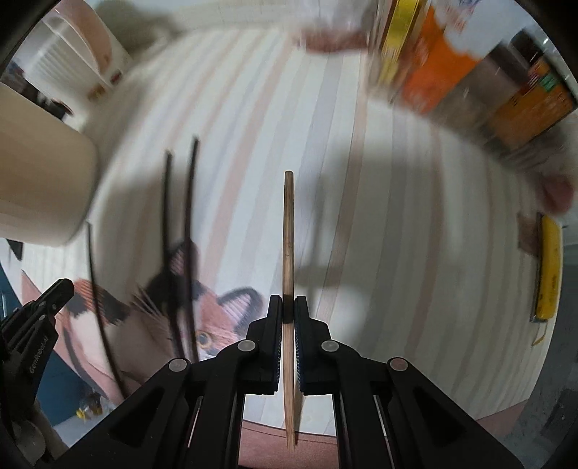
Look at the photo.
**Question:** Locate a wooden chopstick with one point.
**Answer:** (288, 231)

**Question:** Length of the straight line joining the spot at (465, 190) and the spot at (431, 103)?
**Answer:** ~11 centimetres

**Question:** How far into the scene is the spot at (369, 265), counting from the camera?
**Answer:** ~19 centimetres

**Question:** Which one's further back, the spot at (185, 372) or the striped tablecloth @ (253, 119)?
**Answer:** The striped tablecloth @ (253, 119)

